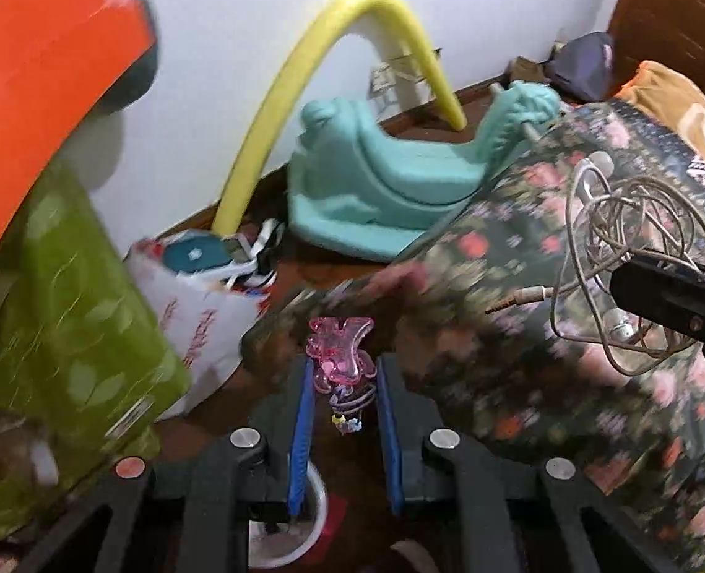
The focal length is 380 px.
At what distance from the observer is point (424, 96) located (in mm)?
1150

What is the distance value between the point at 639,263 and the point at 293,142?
2.883ft

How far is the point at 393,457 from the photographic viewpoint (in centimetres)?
7.7

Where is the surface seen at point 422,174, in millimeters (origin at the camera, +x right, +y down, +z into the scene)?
(148, -235, 767)

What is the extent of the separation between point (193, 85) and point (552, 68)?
1802 millimetres

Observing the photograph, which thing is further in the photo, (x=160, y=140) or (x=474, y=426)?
(x=160, y=140)

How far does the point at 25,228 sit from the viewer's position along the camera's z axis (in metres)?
0.14

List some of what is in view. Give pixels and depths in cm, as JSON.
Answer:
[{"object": "pink hair clip", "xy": [339, 351], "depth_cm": 12.8}]

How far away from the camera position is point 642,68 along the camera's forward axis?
0.54 metres

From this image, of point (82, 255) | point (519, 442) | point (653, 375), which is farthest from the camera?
point (519, 442)

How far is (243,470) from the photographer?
71 millimetres

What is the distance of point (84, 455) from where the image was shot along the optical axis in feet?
1.00

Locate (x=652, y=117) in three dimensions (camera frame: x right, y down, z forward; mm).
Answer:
(540, -293, 472)

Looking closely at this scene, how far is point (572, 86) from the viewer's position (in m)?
1.48

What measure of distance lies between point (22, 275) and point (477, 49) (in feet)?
4.88

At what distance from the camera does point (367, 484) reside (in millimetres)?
628

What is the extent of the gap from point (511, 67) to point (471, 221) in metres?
1.57

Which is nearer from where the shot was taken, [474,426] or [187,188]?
[474,426]
